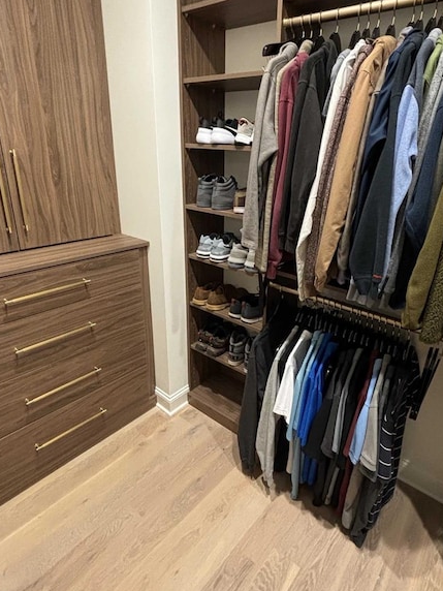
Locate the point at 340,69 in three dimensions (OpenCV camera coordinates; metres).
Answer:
(0.35, -0.66, 0.97)

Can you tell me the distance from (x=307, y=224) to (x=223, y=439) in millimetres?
1291

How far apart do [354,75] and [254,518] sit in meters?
1.65

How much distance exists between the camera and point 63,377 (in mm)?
1678

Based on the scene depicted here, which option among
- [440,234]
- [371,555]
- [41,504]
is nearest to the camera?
[440,234]

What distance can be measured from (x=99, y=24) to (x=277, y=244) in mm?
1347

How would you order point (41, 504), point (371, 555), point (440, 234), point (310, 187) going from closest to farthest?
point (440, 234) < point (310, 187) < point (371, 555) < point (41, 504)

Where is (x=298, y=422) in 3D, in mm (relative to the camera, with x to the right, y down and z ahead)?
(300, 473, 1359)

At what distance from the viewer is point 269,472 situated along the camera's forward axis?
1558 mm

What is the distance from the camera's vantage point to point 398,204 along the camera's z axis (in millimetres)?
860

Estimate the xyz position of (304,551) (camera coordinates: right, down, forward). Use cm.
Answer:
(32, 96, 138)

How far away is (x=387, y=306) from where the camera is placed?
106cm

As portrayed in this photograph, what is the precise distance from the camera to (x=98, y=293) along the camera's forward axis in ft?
5.55

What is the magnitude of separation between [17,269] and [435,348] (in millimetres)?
1584

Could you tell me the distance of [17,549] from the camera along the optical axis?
1467mm

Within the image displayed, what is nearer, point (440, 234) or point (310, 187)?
point (440, 234)

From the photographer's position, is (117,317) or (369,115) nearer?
(369,115)

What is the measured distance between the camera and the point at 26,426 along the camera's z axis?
1.61 metres

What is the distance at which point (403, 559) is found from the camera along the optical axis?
1.33 metres

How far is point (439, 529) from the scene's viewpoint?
141 centimetres

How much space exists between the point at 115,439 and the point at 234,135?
1.60 metres

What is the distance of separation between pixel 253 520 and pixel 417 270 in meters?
1.22

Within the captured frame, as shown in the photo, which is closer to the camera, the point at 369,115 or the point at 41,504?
the point at 369,115
